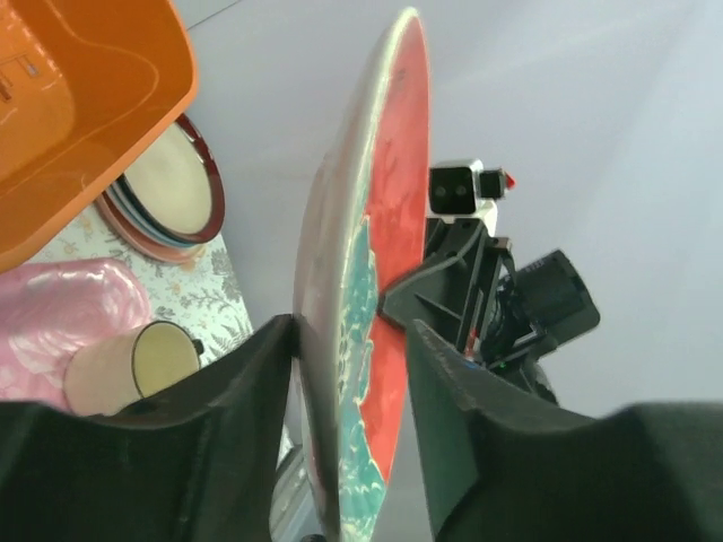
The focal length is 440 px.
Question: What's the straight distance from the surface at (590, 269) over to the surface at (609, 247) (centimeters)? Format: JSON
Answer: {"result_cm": 3.8}

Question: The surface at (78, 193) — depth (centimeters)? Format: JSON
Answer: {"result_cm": 26.9}

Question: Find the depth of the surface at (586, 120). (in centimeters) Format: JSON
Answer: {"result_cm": 59.5}

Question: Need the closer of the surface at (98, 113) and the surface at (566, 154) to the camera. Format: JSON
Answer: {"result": "surface at (98, 113)"}

